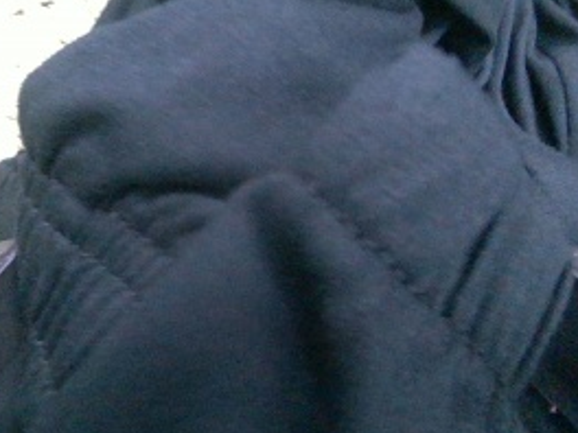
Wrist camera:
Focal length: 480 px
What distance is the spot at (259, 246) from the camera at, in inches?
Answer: Approx. 2.8 in.
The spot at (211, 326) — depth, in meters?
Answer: Approx. 0.069 m.
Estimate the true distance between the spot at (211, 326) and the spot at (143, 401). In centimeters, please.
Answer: Approx. 1.4 cm.
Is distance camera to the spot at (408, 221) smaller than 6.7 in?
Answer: Yes.
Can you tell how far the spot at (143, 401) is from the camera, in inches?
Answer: Approx. 2.5 in.
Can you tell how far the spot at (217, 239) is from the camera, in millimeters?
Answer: Approx. 72 mm.
